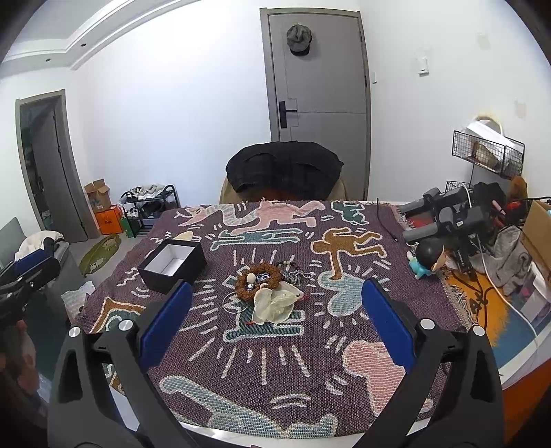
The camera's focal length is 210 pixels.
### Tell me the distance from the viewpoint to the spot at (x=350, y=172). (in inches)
~73.8 inches

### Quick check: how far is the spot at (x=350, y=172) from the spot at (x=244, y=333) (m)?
~1.855 metres

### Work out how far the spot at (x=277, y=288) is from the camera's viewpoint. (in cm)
~35.7 centimetres

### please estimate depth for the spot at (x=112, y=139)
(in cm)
~171.0 centimetres

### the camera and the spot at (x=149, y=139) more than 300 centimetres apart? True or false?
False

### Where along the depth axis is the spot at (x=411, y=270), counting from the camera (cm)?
~37.8 centimetres

